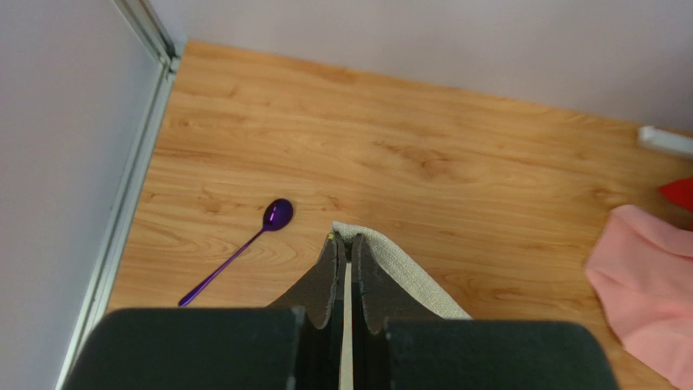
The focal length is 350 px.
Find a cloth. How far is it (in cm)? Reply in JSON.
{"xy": [639, 270], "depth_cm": 52.6}
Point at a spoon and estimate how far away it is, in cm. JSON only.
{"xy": [278, 215], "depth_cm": 51.2}
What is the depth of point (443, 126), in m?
0.598
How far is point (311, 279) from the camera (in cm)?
9.5
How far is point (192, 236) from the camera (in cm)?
51.2
